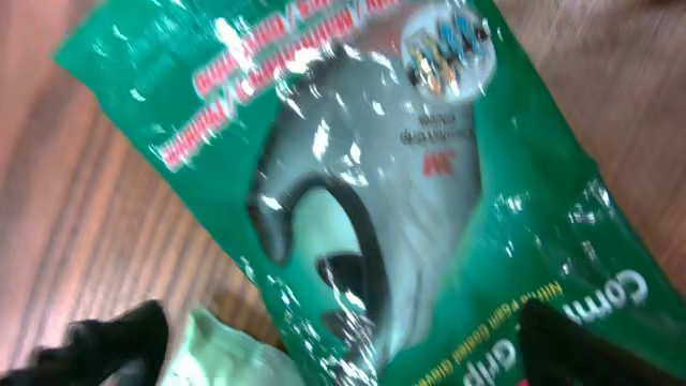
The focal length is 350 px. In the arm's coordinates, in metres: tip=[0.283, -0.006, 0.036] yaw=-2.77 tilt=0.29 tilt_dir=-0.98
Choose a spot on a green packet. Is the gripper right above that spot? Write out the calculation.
Green packet: pixel (354, 193)
Going straight down, the gripper lands at: (346, 277)
Gap right in the picture ≈ 0.002 m
Gap up in the picture ≈ 0.029 m
Picture right, in the arm's axes = (cos(yaw), sin(yaw)) = (cos(-2.77), sin(-2.77)) = (-0.932, -0.363)
Picture up, in the arm's axes = (-sin(yaw), cos(yaw)) = (0.363, -0.932)
Move = gap right · picture right + gap up · picture up = 0.002 · (-0.932, -0.363) + 0.029 · (0.363, -0.932) = (0.009, -0.028) m
Goal = tip + move = (0.283, -0.006) + (0.009, -0.028) = (0.292, -0.034) m
Distance to move = √(0.009² + (-0.028)²) = 0.029 m
Lined up (within 0.02 m)? 0.029 ≥ 0.02, so no
